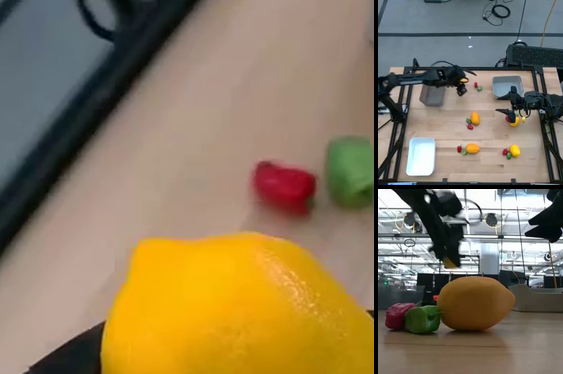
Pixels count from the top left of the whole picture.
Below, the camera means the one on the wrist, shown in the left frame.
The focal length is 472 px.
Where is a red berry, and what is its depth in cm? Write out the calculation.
Location: (283, 184)
Opposite edges: (250, 179), (312, 197)
Apparent size = √((312 − 250)² + (197 − 179)²) = 65 px
Physical size ≈ 3.4 cm
Distance from the camera = focal length × physical size / apparent size = 472 × 3.4 / 65 = 24.7 cm
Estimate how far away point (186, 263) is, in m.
0.078
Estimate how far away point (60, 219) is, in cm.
28.3
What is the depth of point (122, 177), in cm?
28.5
